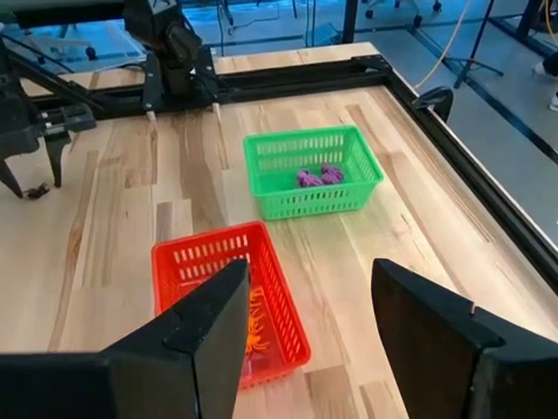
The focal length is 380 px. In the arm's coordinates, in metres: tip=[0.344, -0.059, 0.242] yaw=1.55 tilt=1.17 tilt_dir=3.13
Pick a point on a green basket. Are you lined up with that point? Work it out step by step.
Green basket: pixel (313, 174)
Spot straight below the gripper: below the image
Offset right in the image ~ 0.028 m
Offset up in the image ~ 0.342 m
Image right, in the arm's axes = (cos(yaw), sin(yaw)) = (cos(1.55), sin(1.55)) = (0.021, 1.000)
Image up, in the arm's axes = (-sin(yaw), cos(yaw)) = (-1.000, 0.021)
Move = offset right * image right + offset up * image up = 0.028 * (0.021, 1.000) + 0.342 * (-1.000, 0.021) = (-0.341, 0.035) m
Target = tip + move = (0.344, -0.059) + (-0.341, 0.035) = (0.003, -0.024) m
Distance to move = sqrt((-0.341)**2 + 0.035**2) = 0.343 m
Lined up (within 0.02 m)? 0.343 >= 0.02, so no
